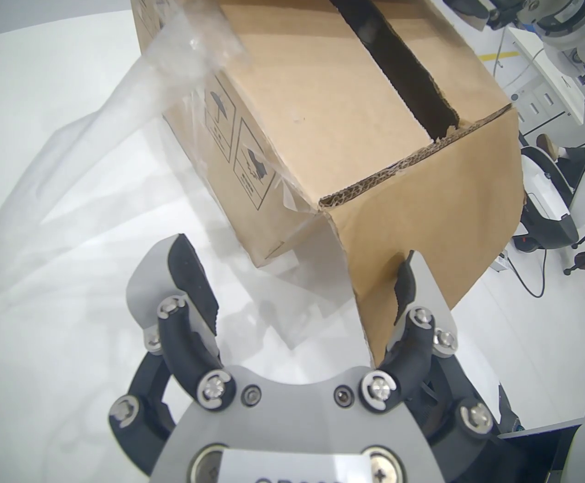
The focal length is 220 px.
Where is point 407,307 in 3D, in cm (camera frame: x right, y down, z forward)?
(4.5, 2.6, 8.4)

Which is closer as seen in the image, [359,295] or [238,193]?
[359,295]

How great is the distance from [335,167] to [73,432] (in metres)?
0.280

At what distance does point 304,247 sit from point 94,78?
1.031ft

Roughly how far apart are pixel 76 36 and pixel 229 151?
1.015 feet

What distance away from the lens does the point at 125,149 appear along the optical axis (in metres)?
0.234

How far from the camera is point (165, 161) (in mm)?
246

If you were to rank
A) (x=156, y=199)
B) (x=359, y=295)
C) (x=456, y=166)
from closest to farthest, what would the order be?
(x=359, y=295) → (x=456, y=166) → (x=156, y=199)

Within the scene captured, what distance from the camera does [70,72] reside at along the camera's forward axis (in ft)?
0.745

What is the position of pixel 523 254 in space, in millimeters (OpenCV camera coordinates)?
(1696, 98, 1482)

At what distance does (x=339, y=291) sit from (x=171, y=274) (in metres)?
0.217

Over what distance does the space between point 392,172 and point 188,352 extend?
11.9 centimetres

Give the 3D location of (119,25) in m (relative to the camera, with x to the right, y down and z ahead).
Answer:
(-0.226, -0.279, 0.257)

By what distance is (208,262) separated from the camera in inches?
9.10

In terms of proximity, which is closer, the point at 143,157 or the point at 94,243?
the point at 94,243

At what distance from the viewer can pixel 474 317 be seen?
3.926ft

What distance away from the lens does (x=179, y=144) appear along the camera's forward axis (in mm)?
257

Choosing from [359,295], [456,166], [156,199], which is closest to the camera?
[359,295]

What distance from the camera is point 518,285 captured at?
4.545ft

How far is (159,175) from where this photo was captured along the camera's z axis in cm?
24.0

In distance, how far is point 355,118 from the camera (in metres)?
0.119

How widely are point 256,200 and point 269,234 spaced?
2.7 cm
